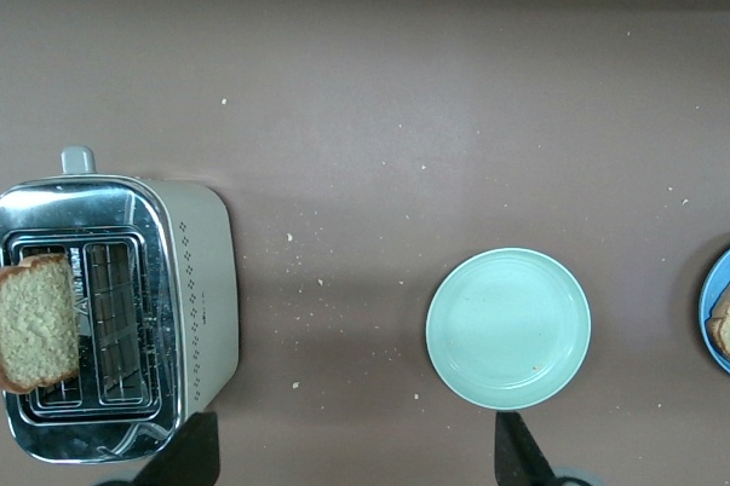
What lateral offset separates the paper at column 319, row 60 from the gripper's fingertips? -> I don't see the paper anywhere in the frame.
